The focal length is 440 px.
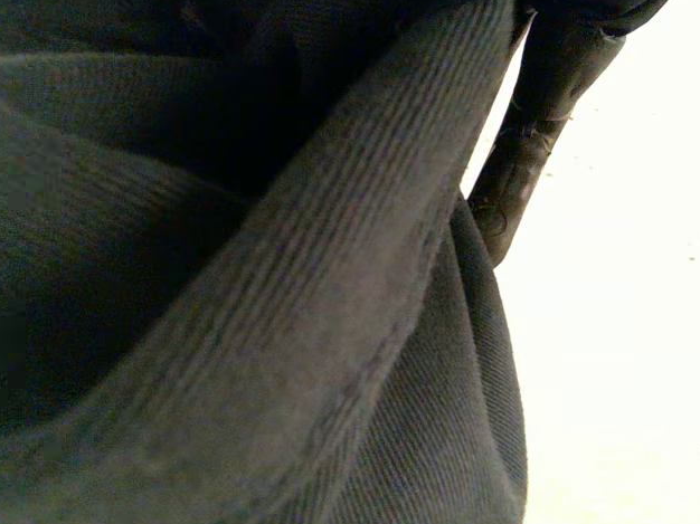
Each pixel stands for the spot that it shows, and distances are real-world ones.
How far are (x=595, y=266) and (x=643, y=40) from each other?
0.278m

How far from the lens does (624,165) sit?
54.0 cm

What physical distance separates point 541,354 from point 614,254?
0.505 ft

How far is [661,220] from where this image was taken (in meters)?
0.546

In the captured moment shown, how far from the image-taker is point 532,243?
54.3 cm

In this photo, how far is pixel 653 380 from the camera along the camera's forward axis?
0.559 m

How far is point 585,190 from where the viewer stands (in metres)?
0.541

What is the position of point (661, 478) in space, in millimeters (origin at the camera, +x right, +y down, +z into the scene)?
(400, 279, 568)

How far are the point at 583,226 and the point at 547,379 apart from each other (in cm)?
19.6

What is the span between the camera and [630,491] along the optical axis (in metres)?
0.568

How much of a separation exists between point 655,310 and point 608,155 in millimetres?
202

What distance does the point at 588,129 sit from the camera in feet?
1.759

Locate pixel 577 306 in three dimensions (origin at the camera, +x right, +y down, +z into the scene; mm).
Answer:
(284, 56, 550)

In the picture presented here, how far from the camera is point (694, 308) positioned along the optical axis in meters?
0.555

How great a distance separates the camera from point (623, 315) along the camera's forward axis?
0.553m

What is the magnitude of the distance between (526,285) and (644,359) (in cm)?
18.1

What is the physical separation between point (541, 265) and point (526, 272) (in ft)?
0.069

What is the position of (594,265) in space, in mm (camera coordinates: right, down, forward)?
(303, 4, 548)
